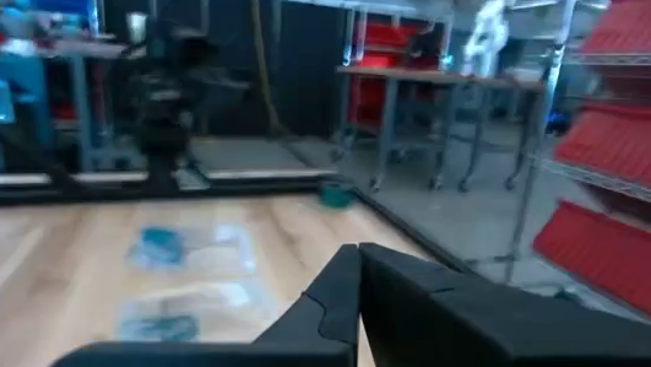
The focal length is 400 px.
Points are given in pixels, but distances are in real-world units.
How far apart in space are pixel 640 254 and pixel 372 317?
136.1cm

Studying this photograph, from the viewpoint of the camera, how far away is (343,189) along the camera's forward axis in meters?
0.707

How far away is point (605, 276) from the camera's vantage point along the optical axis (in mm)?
1175

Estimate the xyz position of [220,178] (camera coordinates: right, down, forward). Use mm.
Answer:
(-191, -9, 717)

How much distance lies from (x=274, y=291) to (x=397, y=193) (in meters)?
2.469

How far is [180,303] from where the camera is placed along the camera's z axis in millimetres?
387

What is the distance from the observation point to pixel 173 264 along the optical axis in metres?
0.454

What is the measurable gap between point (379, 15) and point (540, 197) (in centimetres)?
193.5

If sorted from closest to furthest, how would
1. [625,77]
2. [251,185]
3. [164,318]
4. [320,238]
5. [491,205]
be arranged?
[164,318] < [320,238] < [251,185] < [625,77] < [491,205]

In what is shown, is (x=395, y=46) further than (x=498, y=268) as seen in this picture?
Yes

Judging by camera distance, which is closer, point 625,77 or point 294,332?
point 294,332

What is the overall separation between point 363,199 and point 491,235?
1.818m

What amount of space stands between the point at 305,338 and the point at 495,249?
2.238 meters

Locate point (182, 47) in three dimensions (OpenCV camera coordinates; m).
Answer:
(-0.194, -0.184, 0.536)

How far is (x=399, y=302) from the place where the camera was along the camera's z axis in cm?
7.2

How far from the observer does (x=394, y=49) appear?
344.7cm

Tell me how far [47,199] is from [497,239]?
2.132m

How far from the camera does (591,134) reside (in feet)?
4.048

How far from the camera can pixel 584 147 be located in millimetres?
1244

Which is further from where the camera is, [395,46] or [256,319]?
[395,46]

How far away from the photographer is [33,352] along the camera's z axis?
0.312m

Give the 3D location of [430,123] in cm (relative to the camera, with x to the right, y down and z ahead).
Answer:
(93.5, -53.2, 355.2)

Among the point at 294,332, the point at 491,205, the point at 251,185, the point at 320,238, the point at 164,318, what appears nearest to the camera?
the point at 294,332
